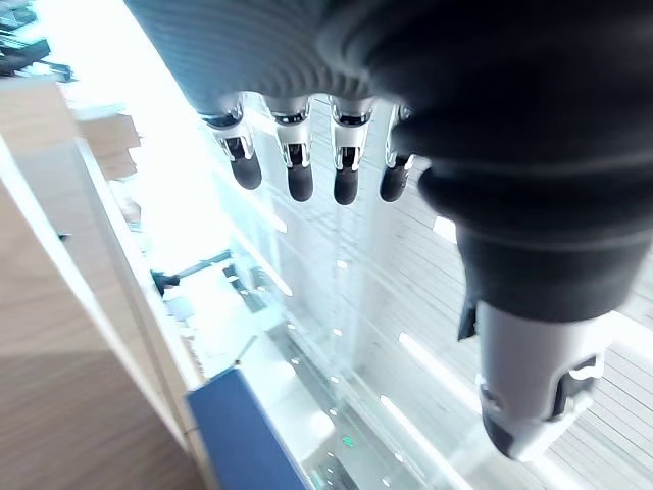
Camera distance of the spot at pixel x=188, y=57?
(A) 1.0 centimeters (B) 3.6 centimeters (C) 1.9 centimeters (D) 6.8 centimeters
D
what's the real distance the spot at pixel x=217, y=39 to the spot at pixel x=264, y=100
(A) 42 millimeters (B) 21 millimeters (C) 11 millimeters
A
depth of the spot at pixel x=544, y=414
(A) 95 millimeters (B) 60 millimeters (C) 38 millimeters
B
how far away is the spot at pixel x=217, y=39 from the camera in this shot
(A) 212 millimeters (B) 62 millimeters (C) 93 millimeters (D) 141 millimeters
B
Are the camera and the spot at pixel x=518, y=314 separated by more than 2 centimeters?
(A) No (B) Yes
B
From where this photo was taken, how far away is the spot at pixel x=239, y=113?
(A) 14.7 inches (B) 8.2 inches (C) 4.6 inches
C
